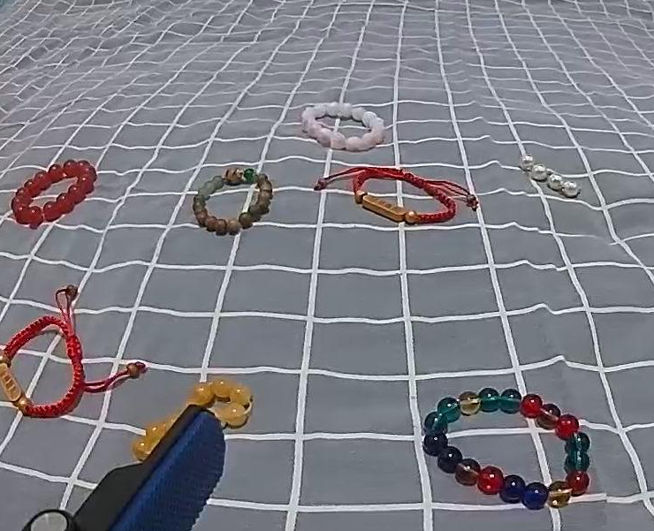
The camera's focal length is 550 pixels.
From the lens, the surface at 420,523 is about 18.4 cm away.
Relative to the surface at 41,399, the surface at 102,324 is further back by 3.9 cm.
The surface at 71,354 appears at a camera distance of 26.8 cm.
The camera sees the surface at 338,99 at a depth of 48.8 cm.
